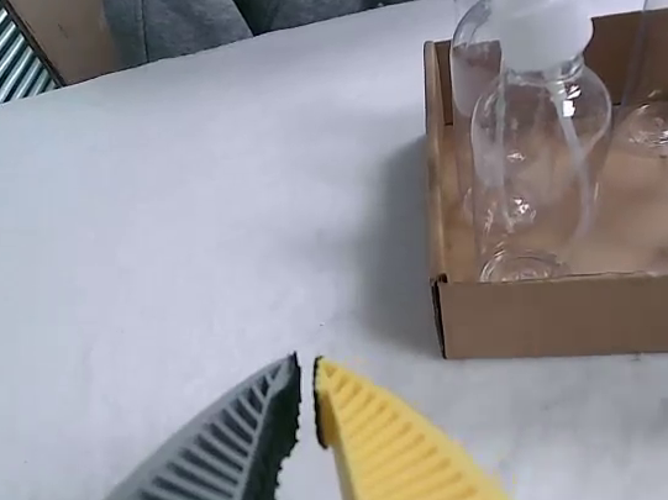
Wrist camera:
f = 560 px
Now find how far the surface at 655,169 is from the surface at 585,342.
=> Approximately 101 mm.
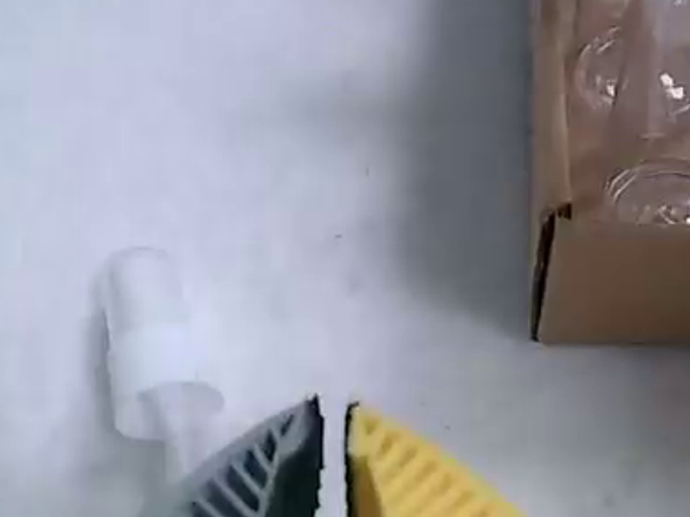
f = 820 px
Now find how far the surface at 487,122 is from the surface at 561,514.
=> Approximately 104 mm.
